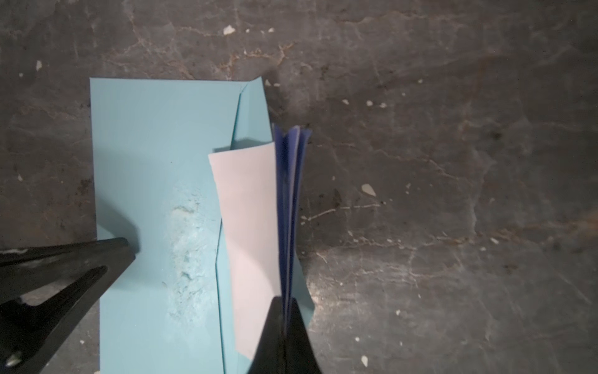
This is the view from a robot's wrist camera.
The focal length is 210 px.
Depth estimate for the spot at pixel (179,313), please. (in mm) It's 149 millimeters away.
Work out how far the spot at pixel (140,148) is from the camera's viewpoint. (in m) The camera is 0.141 meters from the spot at pixel (140,148).
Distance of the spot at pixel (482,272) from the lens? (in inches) The depth is 4.8 inches.
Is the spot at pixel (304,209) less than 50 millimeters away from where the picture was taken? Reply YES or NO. NO
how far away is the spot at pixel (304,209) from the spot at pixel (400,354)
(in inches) Straight line: 4.2 inches.
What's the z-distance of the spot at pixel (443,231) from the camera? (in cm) It's about 12.3 centimeters away.
